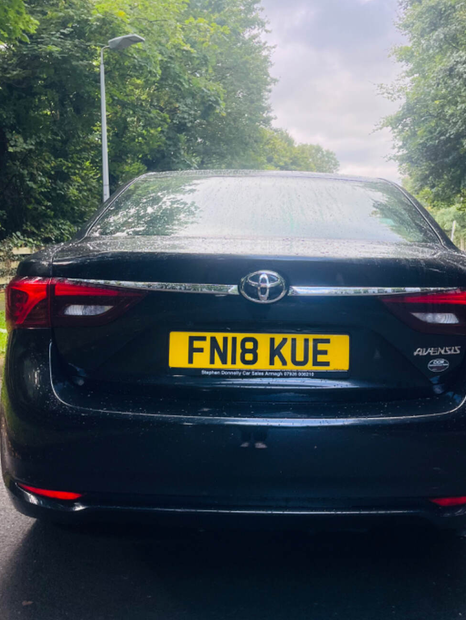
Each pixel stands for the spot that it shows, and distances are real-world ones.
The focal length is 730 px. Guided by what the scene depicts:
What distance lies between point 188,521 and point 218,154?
1301 inches

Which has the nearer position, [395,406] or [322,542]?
[395,406]

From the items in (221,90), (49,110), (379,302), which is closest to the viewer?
(379,302)

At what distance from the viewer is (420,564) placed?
9.86 feet

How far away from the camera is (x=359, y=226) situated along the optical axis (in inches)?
117

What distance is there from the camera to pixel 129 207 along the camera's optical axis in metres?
3.31

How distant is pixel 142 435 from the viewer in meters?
2.40

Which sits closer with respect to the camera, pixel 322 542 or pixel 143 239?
pixel 143 239

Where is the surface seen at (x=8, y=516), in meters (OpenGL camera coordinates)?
(-1.07, -0.98, -3.60)

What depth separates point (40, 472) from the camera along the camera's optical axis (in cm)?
250

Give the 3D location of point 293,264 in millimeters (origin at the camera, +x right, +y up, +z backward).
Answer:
(203, 152, -2407)

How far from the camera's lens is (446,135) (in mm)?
22678

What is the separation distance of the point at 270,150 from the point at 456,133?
3602cm

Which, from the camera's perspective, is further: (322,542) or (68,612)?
(322,542)

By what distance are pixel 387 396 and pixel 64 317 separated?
112 centimetres

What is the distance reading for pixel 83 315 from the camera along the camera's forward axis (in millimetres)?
2468

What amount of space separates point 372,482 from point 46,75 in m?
18.1

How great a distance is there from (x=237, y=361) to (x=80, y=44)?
58.6 feet

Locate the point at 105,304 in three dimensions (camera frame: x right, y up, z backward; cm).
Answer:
(-43, 2, -245)

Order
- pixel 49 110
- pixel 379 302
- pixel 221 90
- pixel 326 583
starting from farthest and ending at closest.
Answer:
pixel 221 90, pixel 49 110, pixel 326 583, pixel 379 302

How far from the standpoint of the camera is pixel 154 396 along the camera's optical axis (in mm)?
2468

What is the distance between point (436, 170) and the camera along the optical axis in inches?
962

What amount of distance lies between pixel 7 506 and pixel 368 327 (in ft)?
7.36
